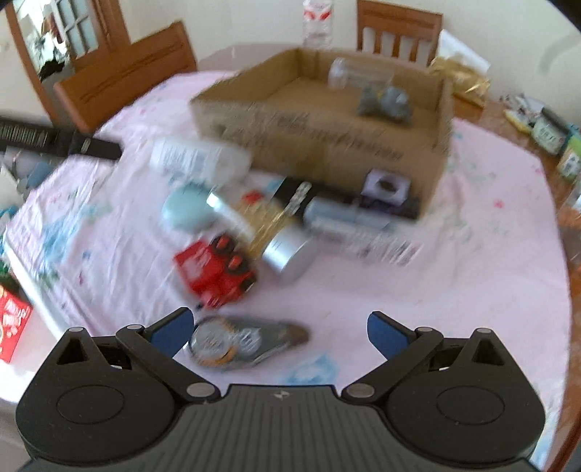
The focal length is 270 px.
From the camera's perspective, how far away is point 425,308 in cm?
18.1

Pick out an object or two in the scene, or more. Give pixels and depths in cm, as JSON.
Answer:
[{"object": "gold-filled jar", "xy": [276, 232], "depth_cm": 18.0}]

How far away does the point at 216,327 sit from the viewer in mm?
178

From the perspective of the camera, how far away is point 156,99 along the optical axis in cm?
43.5

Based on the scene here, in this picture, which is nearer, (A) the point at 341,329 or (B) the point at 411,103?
(A) the point at 341,329

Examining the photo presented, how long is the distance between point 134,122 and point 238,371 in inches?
17.19

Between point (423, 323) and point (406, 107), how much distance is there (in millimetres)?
250

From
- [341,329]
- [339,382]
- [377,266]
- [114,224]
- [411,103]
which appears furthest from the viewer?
[411,103]

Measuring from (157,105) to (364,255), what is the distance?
0.456m

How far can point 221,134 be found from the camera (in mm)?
257

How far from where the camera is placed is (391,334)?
0.341ft

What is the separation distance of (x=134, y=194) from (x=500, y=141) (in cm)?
53.6

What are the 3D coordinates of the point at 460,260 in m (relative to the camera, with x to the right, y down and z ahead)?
(0.156, 0.010, 0.199)

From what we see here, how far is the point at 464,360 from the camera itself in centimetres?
6.1

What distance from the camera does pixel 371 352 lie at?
0.168m

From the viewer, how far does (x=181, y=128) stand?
34.3 cm

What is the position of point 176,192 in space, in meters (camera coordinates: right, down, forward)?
(-0.100, -0.054, 0.241)

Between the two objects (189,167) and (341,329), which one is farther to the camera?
(189,167)
